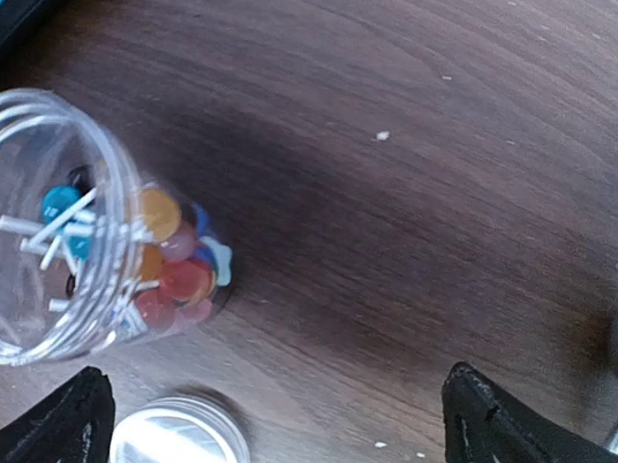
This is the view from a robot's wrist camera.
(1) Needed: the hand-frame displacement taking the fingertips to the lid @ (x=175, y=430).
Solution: 4.7 cm left / 8.4 cm down / 3.5 cm forward.
